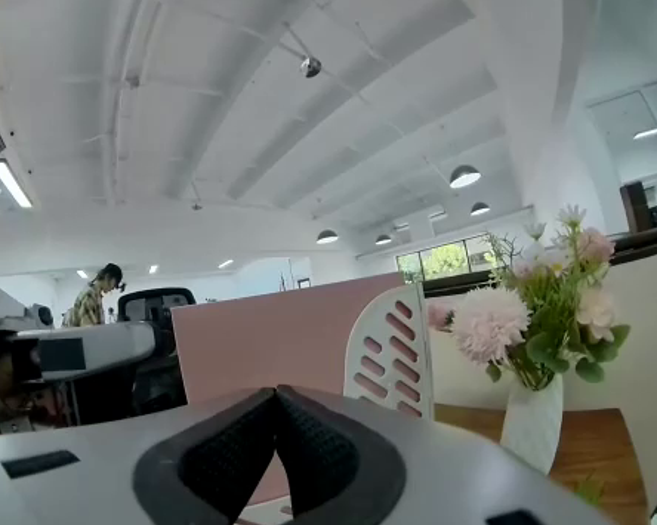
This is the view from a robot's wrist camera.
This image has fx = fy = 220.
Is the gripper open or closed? Closed, or nearly so, at the tips
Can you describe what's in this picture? It shows an office-like room seen past a black gripper over a light-coloured table, with a white chair, a pink panel, a vase of flowers, a person in the background and lamps hanging from a white ceiling.
How far is the point seen at [278, 332] from where the picture was taken, in metres? No need to be exact. Number only. 0.2
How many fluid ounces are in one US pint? 16 US fluid ounces
Could you estimate how far point [160, 263] is from the camera, in metres? No need to be exact. Number only. 3.5
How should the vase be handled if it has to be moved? Grip it gently around its body and keep it upright so it doesn't tip or crush the flowers.
